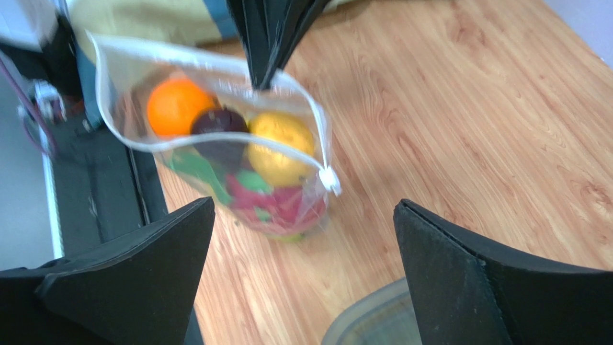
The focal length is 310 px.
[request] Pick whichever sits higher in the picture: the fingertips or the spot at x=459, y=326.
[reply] The fingertips.
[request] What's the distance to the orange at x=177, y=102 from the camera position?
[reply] Around 277 mm.
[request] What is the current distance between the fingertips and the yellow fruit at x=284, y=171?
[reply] Around 102 mm.
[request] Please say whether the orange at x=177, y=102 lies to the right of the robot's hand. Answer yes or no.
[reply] No.
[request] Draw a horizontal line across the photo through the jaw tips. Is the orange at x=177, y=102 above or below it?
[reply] Above.
